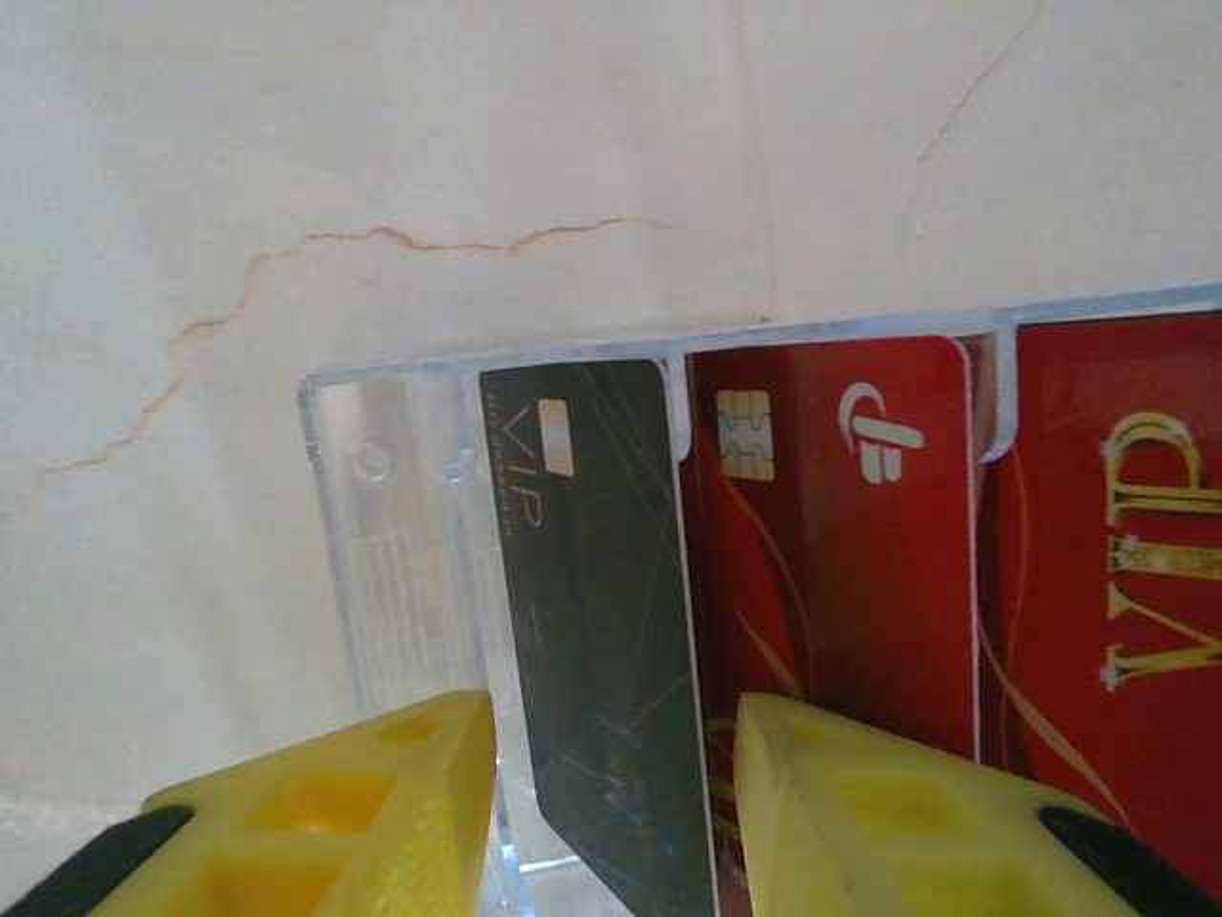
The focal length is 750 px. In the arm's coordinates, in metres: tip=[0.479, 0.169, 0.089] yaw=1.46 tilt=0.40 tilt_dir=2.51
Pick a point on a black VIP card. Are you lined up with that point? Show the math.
Black VIP card: at (600, 574)
Going straight down, the gripper lands at: (598, 683)
Offset right in the picture ≈ 0.000 m
Offset up in the picture ≈ 0.016 m
Picture right, in the arm's axes = (cos(yaw), sin(yaw)) = (cos(1.46), sin(1.46)) = (0.111, 0.994)
Picture up, in the arm's axes = (-sin(yaw), cos(yaw)) = (-0.994, 0.111)
Move = offset right * picture right + offset up * picture up = 0.000 * (0.111, 0.994) + 0.016 * (-0.994, 0.111) = (-0.016, 0.002) m
Target = tip + move = (0.479, 0.169) + (-0.016, 0.002) = (0.463, 0.171) m
Length of the move = sqrt((-0.016)^2 + 0.002^2) = 0.016 m
Lined up (within 0.02 m)? 0.016 < 0.02, so yes
